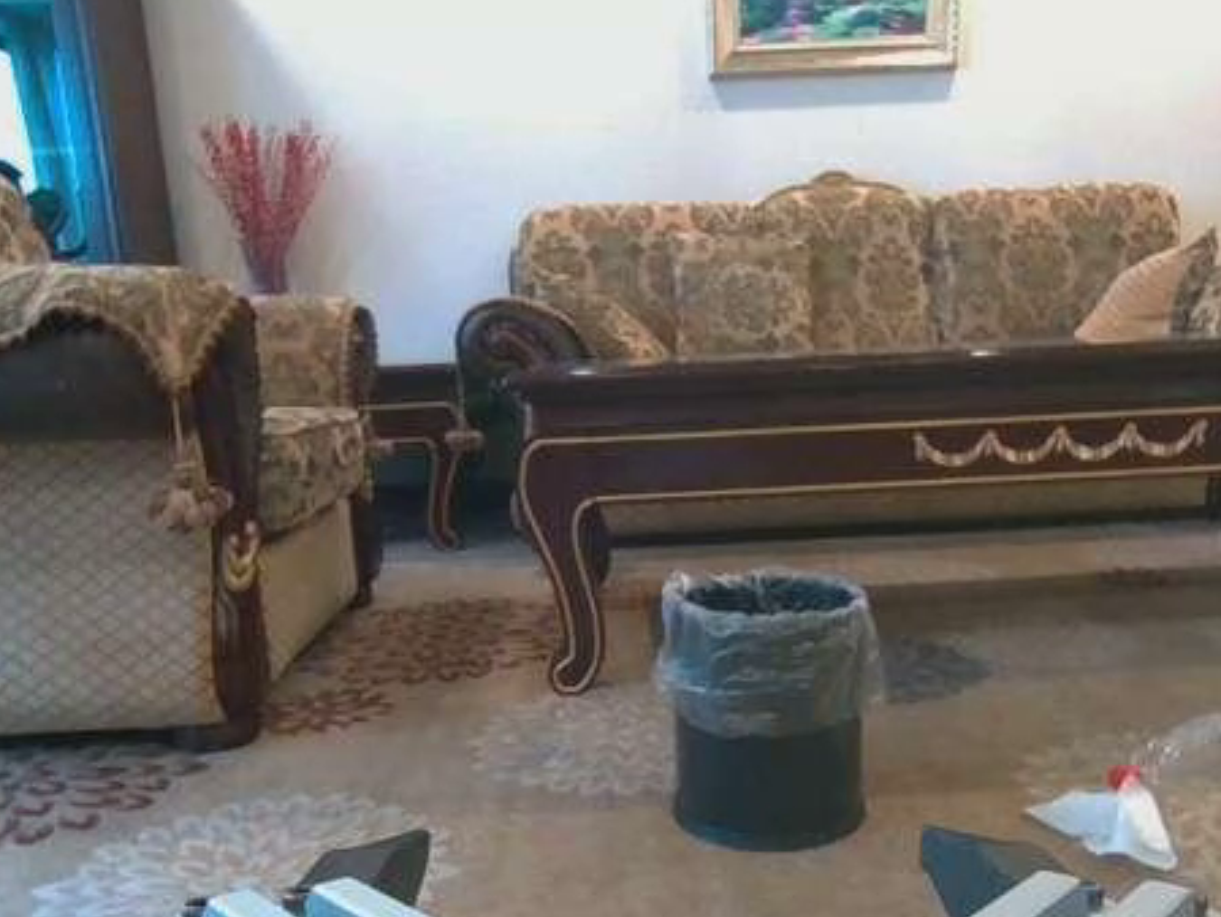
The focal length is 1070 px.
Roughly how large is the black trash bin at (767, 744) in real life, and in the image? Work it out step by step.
Real span ≈ 32.3 cm
Edge pixels: (767, 571), (767, 847)
Span in the image = 847 - 571 = 276 px
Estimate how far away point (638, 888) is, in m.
1.114
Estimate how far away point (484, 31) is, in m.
3.391
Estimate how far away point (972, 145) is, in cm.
350.0
